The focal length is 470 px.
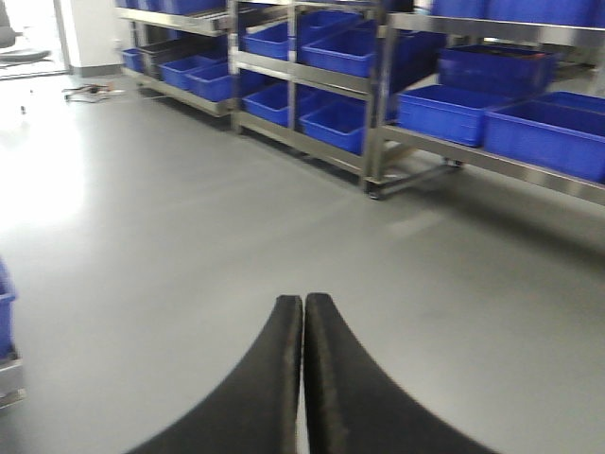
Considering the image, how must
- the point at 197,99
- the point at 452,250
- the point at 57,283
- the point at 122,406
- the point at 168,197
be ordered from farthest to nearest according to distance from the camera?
the point at 197,99
the point at 168,197
the point at 452,250
the point at 57,283
the point at 122,406

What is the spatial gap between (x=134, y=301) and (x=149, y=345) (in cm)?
25.2

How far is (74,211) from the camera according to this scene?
2.295 meters

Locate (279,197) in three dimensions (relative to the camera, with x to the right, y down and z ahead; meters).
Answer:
(-0.111, -0.084, 2.477)

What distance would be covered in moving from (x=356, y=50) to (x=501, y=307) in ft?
5.849

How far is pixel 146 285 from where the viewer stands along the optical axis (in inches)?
68.33

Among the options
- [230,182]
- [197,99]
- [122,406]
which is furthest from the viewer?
[197,99]

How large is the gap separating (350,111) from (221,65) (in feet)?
4.580

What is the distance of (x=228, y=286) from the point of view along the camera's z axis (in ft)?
5.699

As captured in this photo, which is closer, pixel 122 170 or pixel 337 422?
pixel 337 422

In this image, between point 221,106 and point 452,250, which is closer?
point 452,250

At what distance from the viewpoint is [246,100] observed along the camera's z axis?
130.34 inches

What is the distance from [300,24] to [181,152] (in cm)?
112.4

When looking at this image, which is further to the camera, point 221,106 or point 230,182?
point 221,106

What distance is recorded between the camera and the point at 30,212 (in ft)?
7.474

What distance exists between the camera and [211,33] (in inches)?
128.33

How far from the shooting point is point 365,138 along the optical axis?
2443 mm

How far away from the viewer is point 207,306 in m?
1.625

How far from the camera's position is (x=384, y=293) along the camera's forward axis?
1.710 metres

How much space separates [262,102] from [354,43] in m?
0.845

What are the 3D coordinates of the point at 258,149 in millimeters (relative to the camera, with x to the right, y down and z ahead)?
(-285, -432, 3189)

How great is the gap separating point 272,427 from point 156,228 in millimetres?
2179

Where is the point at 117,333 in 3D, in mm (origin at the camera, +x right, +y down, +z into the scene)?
(-581, 384, 1499)
